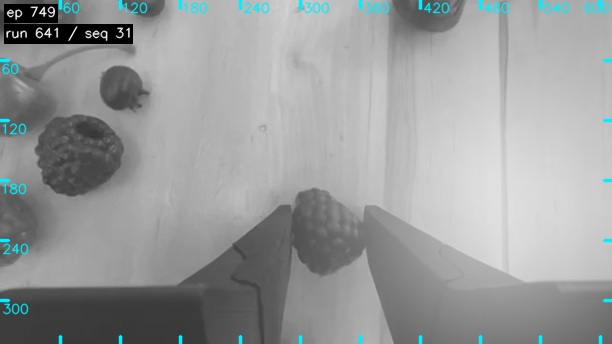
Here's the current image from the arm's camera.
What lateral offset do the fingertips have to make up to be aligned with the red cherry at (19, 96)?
9.9 centimeters left

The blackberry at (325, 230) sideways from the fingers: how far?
0.4 centimeters left

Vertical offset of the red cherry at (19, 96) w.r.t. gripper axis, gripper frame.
4.4 centimeters up

